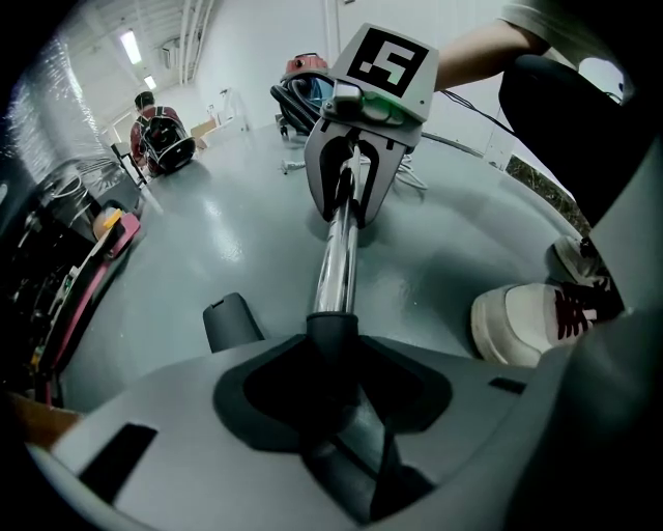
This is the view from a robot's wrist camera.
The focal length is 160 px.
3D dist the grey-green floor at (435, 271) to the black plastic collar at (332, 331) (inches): 6
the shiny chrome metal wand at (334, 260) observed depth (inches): 5
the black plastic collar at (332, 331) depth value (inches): 4
